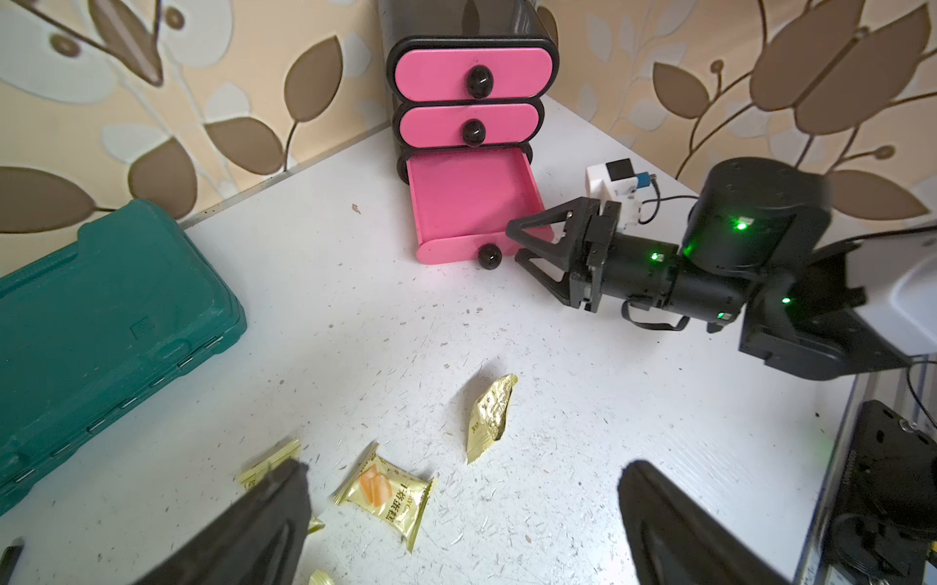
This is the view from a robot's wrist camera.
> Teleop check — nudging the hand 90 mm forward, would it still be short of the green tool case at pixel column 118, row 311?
Yes.
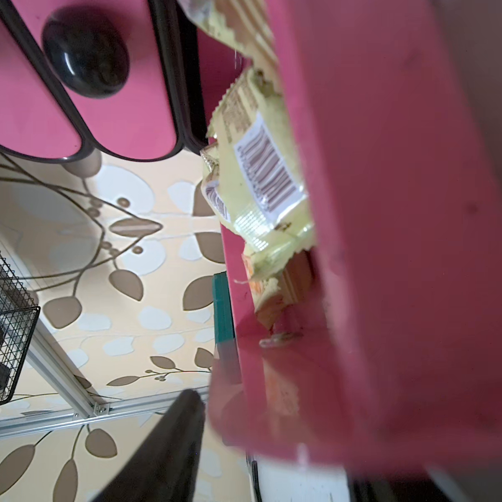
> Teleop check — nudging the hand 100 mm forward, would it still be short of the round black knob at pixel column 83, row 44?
No.
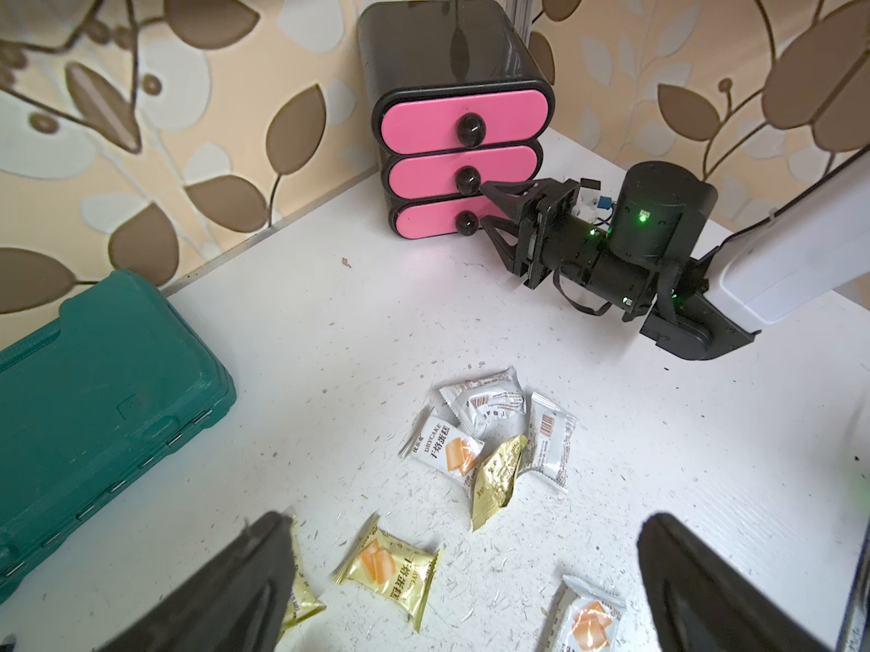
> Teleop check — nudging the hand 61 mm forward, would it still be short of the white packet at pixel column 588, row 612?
Yes.
